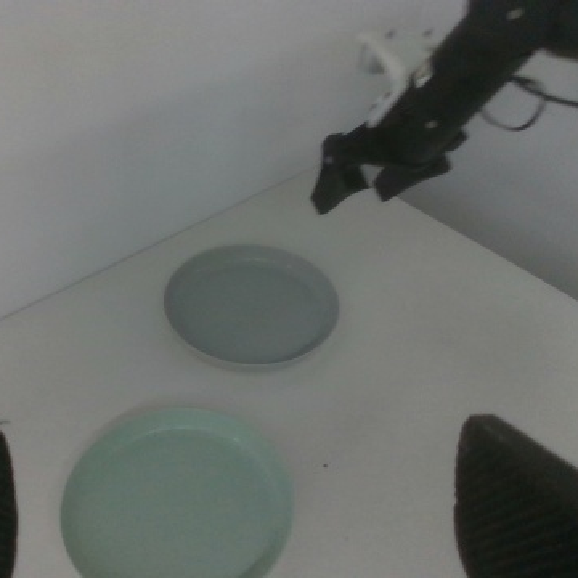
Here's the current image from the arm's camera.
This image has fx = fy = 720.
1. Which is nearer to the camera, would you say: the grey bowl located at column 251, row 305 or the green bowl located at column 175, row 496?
The green bowl is closest.
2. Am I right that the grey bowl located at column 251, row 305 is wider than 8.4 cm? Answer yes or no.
yes
